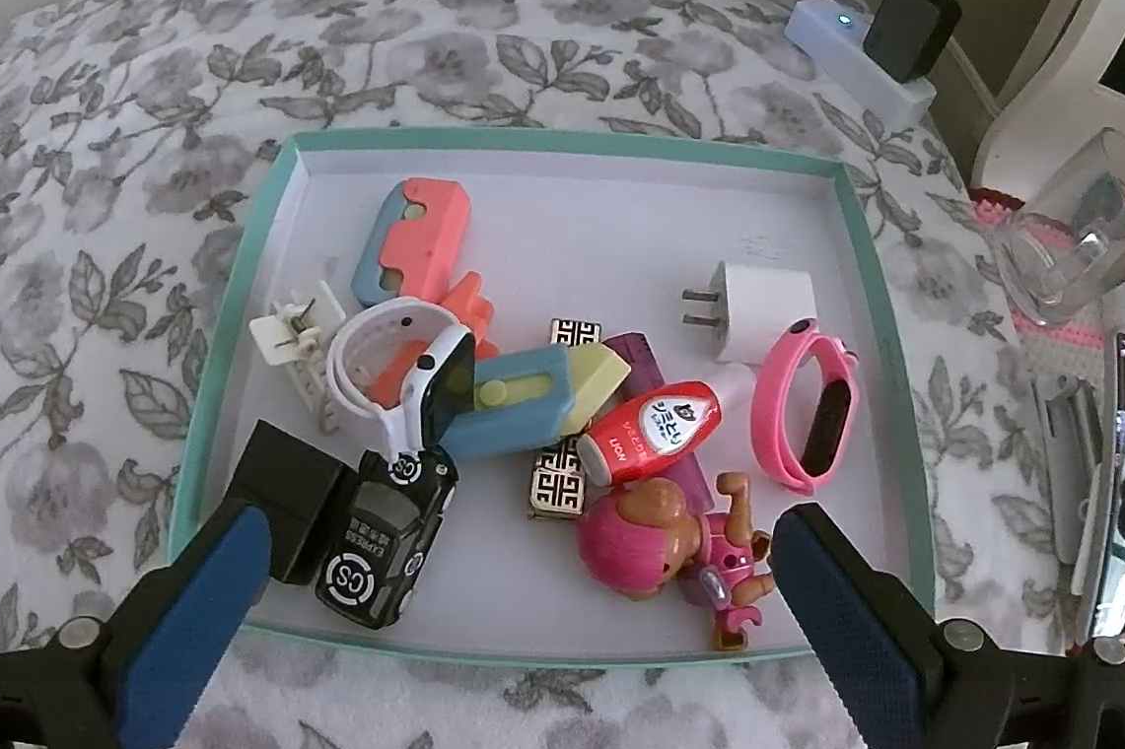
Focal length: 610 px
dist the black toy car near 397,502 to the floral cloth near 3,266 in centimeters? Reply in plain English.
Looks like 33.1 centimetres.

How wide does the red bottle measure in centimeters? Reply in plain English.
About 2.7 centimetres across.

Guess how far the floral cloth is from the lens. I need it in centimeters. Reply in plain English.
Estimated at 29.5 centimetres.

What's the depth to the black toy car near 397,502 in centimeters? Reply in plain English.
The depth is 19.6 centimetres.

